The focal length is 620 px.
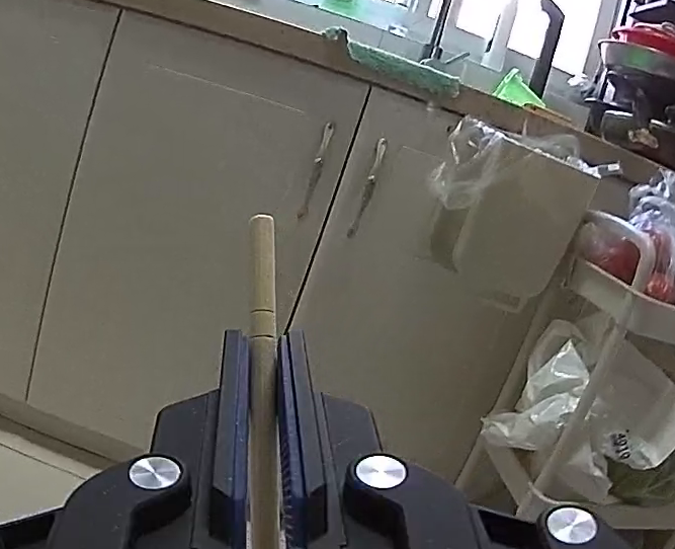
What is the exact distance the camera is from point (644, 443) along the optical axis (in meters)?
0.708

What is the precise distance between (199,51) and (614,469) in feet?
2.653

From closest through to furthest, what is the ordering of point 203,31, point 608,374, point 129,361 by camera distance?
point 608,374 → point 203,31 → point 129,361

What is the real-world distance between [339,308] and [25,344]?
51.6 centimetres

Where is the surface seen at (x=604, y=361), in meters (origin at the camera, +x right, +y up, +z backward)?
(0.328, -0.112, -0.712)

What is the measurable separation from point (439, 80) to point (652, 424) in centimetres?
54.4

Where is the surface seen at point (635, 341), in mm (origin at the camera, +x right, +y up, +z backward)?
(388, -96, -746)

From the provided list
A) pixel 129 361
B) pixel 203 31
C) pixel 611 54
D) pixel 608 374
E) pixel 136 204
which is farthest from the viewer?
pixel 611 54

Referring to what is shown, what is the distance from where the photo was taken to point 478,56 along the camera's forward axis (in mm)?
1434

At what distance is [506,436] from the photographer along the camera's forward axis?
790 millimetres

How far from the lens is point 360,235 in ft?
2.919

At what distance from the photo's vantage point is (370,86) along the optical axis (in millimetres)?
835

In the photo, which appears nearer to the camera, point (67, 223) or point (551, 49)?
point (67, 223)

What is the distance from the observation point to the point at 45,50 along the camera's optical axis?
793 millimetres

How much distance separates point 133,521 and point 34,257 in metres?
0.932

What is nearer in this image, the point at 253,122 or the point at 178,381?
the point at 253,122

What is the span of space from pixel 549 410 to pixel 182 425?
74.5 centimetres

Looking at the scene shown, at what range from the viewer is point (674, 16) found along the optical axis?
110.7 cm

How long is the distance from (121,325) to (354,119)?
472mm

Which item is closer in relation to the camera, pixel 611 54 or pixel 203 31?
pixel 203 31

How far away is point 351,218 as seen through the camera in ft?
2.897

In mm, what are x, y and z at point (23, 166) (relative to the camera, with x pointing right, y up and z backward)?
(-469, 155, -843)

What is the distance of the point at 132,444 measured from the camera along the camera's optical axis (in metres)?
0.999
